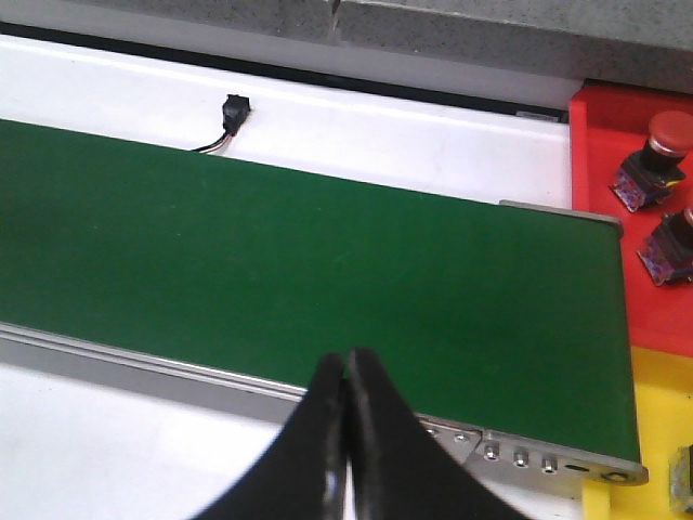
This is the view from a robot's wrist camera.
**If this photo were printed on thin paper, held up to a light and viewed from the back, on which side would the red tray @ (610, 116) be: left or right?**
left

**Counting everything to the gripper's left as seen by the camera, is the red button @ (672, 125) one of the things counted?**
no

**The red button @ (672, 125) sits toward which compass direction, west or east, if this photo was taken with the camera level and looking north?**
east

